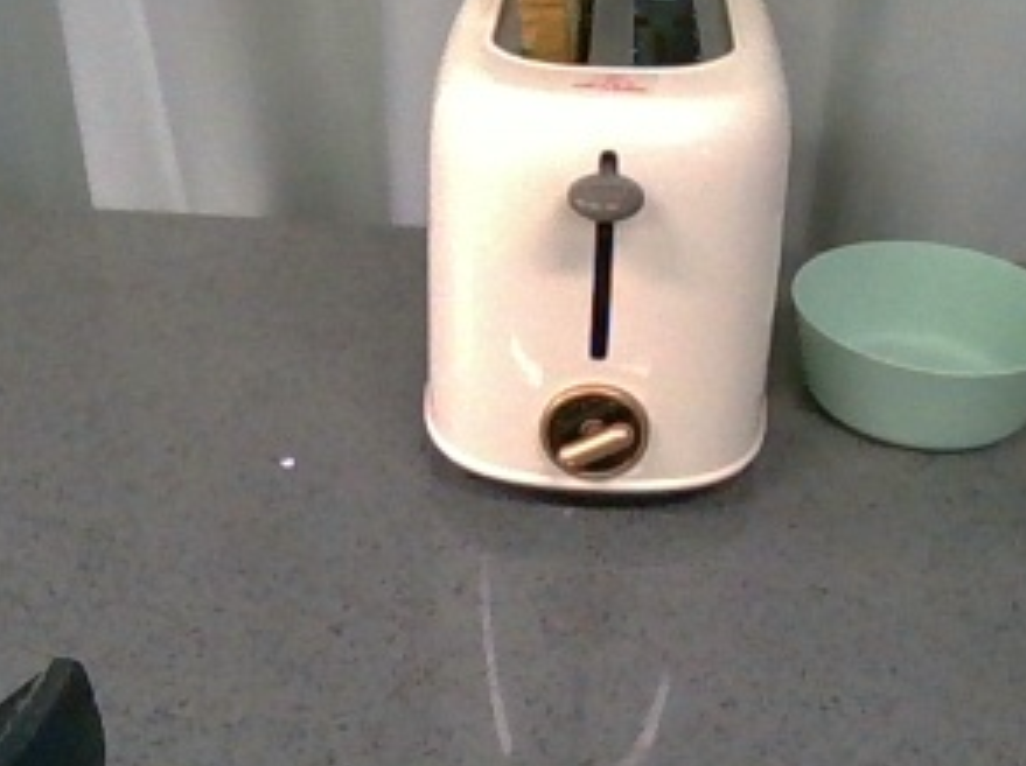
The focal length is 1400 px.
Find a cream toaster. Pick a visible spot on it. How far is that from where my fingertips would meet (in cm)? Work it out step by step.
Where the fingertips would meet: pixel (643, 719), depth ≈ 10.2 cm
Cream toaster: pixel (604, 187), depth ≈ 45.0 cm
Ahead = object depth - fingertip depth = 45.0 - 10.2 = 34.8 cm
Right of the fingertips ≈ 1.8 cm
Down from the fingertips ≈ -9.8 cm
Straight-line distance = √(ahead² + right² + down²) = √(34.8² + 1.8² + (-9.8)²) = 36.2 cm
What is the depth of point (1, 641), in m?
0.478
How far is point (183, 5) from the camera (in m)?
0.709
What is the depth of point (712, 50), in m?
0.519
